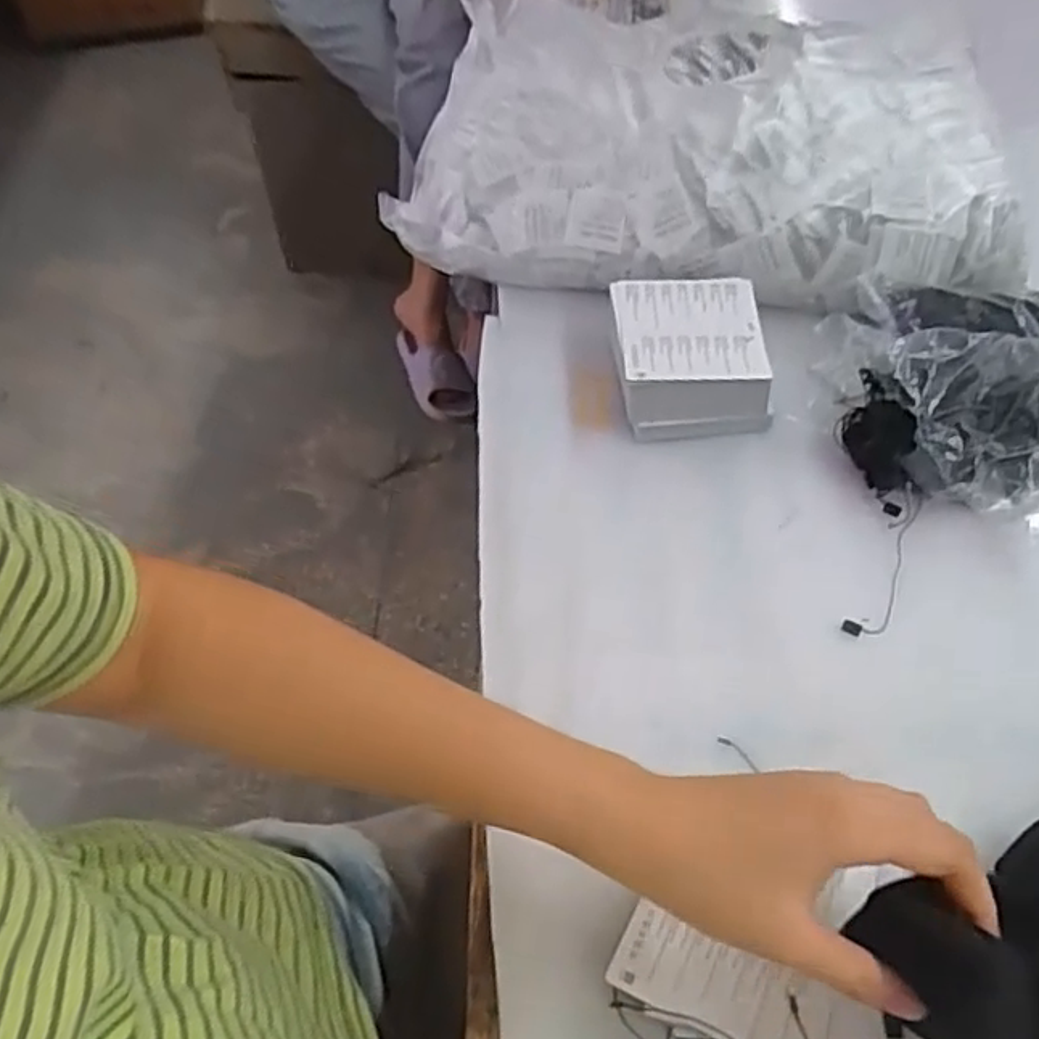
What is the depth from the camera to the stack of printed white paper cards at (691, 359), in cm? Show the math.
Opposite edges: (616, 360), (769, 360)
True size parallel to the image plane ≈ 10.0 cm
Size in pixels = 769 - 616 = 153 px
Focal length ≈ 930 px
Depth = focal length × true size / size in pixels = 930 × 10.0 / 153 = 60.8 cm
